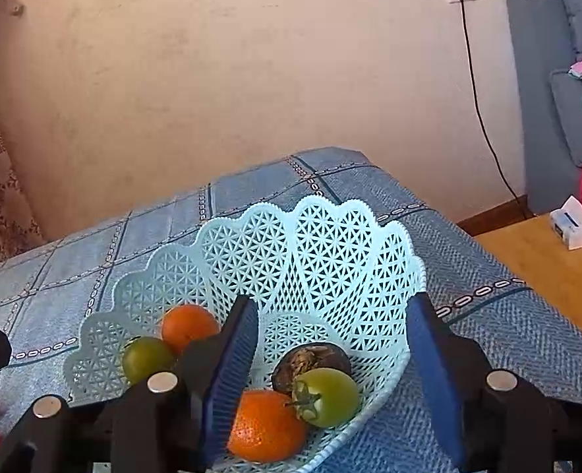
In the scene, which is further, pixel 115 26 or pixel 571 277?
pixel 115 26

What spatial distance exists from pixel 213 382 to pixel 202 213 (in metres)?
0.41

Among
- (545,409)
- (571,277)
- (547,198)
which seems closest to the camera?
(545,409)

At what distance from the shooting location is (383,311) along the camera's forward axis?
219 mm

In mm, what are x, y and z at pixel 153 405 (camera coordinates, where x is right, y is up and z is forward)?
(-28, -35, 75)

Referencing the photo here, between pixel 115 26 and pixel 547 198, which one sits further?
pixel 547 198

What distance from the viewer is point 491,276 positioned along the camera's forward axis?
0.827 feet

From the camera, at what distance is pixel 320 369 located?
17.5 centimetres

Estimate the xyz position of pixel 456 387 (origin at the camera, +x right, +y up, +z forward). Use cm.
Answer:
(3.4, -3.3, 7.7)

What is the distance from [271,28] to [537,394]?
1183mm

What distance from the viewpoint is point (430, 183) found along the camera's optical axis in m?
1.37

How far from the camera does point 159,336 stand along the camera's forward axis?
0.28 metres

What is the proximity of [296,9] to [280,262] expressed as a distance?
1010 mm

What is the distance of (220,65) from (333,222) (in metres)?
0.97

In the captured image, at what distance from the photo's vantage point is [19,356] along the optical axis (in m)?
0.32

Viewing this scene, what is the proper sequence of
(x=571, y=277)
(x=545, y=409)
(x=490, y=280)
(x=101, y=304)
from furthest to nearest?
(x=571, y=277) > (x=101, y=304) > (x=490, y=280) > (x=545, y=409)

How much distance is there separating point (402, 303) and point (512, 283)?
9.7 centimetres

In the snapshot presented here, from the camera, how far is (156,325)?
0.922 ft

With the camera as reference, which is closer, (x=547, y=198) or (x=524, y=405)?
(x=524, y=405)

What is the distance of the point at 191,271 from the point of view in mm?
305

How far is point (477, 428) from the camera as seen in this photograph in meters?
0.07

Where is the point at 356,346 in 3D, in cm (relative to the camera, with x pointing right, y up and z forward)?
(3.7, -6.4, 22.6)

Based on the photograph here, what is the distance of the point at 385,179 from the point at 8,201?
116.5 cm
